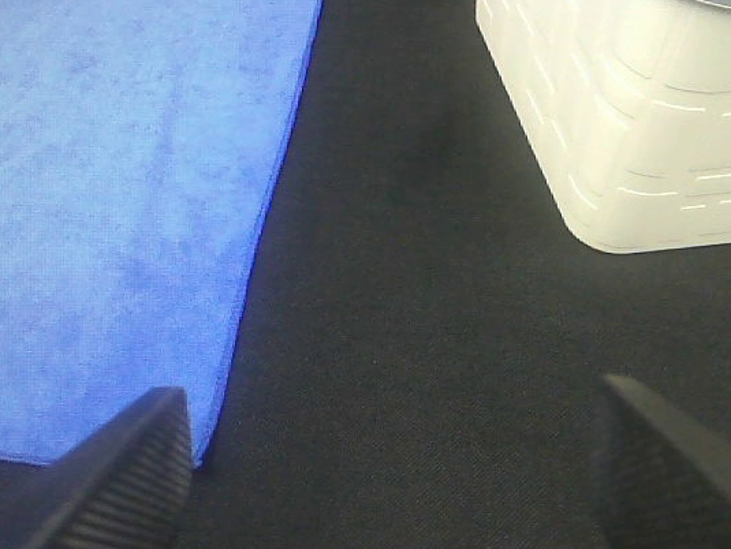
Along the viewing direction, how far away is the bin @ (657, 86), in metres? ~0.335 metres
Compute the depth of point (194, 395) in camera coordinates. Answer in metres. ~0.390 metres
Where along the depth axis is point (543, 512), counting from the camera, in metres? ~0.351 metres
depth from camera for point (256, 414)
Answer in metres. ~0.384 metres
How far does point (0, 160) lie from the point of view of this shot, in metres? ~0.505 metres
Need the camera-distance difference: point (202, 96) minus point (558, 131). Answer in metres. ~0.101 metres
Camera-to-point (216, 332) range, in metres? ~0.416 metres
